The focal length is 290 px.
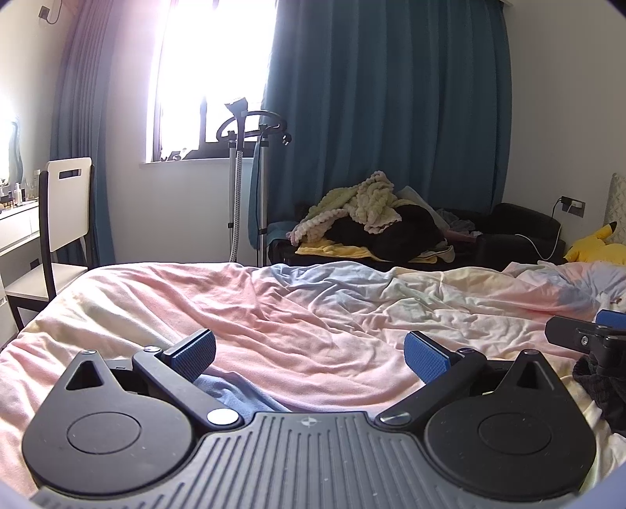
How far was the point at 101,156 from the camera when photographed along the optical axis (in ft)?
4.577

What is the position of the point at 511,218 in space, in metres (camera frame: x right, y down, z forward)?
(1.321, -0.288, 1.570)

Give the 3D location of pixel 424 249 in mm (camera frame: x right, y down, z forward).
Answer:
(537, -62, 1294)

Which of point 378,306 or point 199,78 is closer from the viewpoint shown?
point 378,306

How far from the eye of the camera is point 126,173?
151.4cm

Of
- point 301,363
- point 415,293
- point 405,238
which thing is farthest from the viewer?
point 405,238

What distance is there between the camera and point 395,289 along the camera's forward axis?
59.2cm

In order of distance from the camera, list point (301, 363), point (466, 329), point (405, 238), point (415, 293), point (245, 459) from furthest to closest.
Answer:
point (405, 238) > point (415, 293) > point (466, 329) > point (301, 363) > point (245, 459)

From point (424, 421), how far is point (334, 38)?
179.9 centimetres

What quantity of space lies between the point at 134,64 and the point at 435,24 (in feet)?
6.280

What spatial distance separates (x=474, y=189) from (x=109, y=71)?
2.552m

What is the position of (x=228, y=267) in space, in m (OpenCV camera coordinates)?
(-0.168, 0.010, 0.601)

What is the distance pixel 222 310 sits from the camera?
46.8 cm

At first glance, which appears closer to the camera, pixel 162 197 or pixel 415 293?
pixel 415 293

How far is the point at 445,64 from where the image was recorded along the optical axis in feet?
4.619

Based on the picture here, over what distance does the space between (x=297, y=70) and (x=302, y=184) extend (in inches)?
25.97

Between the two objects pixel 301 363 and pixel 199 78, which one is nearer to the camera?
pixel 301 363

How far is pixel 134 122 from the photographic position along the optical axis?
4.658 feet

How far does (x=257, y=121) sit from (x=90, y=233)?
94.0 centimetres

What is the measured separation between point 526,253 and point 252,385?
1355 mm

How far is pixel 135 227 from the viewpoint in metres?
1.628

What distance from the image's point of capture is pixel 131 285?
48.1cm

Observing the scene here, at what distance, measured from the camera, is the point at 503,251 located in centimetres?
109.7
